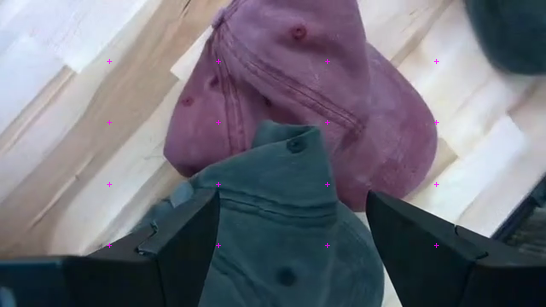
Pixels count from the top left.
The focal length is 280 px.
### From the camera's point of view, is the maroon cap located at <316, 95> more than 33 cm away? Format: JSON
{"value": false}

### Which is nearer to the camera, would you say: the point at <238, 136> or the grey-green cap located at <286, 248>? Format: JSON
{"value": "grey-green cap located at <286, 248>"}

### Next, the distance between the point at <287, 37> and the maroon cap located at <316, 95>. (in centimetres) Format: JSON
{"value_cm": 3.9}

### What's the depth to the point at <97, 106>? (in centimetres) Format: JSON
{"value_cm": 21.0}

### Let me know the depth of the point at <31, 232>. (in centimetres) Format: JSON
{"value_cm": 21.3}

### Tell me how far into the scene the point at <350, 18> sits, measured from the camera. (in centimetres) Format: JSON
{"value_cm": 17.3}

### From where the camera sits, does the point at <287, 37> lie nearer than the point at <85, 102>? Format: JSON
{"value": true}

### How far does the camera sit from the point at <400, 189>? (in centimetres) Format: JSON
{"value_cm": 22.9}

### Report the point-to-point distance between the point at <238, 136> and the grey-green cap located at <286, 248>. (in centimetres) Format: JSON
{"value_cm": 8.2}

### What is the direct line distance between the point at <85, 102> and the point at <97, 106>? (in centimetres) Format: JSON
{"value_cm": 0.9}

